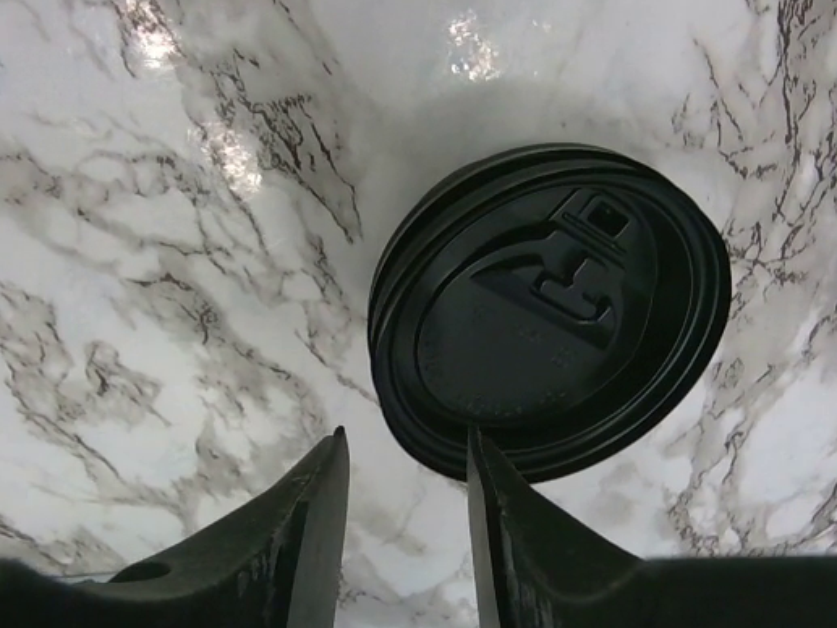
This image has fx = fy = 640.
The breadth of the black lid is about 9.2 cm.
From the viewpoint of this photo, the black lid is 16.0 cm away.
